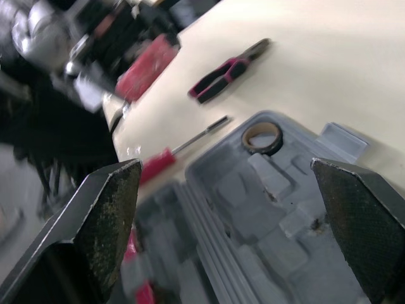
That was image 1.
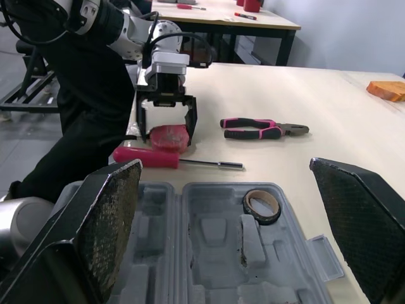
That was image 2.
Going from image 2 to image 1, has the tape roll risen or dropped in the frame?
Risen

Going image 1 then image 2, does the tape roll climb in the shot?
No

